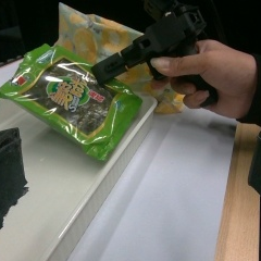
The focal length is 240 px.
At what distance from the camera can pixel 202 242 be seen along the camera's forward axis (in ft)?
0.63

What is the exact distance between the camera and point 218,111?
0.29 m

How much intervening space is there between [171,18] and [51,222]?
230 millimetres

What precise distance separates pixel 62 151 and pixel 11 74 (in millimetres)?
310

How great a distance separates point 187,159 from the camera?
0.28 meters

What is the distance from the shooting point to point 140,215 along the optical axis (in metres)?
0.21

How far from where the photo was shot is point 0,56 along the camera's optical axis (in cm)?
196.6

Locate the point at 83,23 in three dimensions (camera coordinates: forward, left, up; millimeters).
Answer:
(329, 67, 151)

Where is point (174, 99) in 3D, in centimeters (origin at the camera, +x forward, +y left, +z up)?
(36.1, -6.5, 4.7)

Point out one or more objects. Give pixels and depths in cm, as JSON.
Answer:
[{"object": "packet", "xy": [71, 98], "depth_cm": 26.2}, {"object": "tray", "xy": [47, 184], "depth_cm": 23.7}]

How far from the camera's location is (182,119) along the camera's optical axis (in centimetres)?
34.7

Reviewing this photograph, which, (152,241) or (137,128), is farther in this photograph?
(137,128)

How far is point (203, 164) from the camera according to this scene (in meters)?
0.27

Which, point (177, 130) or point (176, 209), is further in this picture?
point (177, 130)

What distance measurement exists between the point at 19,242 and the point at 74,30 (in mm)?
284

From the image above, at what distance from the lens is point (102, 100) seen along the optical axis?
276 mm

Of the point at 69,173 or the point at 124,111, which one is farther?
the point at 124,111

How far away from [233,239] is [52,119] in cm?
19.7
